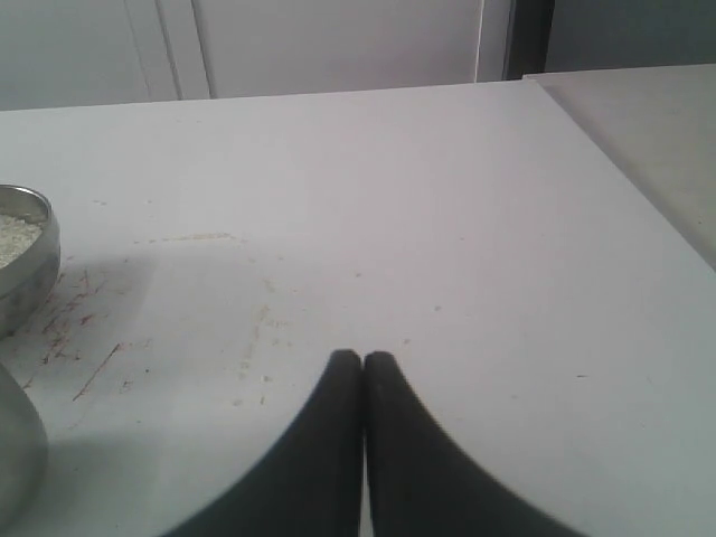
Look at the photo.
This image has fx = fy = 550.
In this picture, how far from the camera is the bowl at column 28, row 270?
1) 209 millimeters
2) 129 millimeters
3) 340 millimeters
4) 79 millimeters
3
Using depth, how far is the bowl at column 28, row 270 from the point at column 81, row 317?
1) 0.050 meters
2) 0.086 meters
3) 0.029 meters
1
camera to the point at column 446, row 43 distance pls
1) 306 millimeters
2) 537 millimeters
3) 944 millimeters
3
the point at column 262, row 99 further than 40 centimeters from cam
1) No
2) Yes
2
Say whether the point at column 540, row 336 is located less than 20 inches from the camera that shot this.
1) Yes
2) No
1
